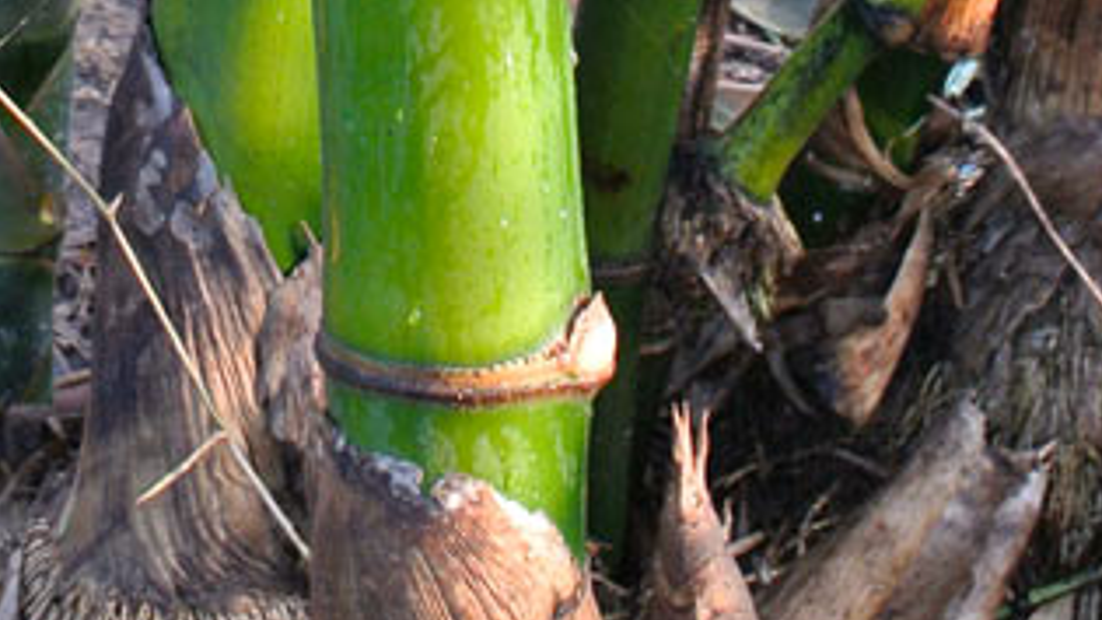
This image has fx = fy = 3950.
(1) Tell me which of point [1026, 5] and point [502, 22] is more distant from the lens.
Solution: Point [1026, 5].
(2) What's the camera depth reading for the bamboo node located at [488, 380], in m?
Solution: 1.026 m.
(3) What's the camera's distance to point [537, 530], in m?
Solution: 1.049 m.
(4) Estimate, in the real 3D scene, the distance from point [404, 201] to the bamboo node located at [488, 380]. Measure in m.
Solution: 0.053 m.
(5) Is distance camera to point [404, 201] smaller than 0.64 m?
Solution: Nope.
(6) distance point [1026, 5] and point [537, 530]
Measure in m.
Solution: 0.357 m.
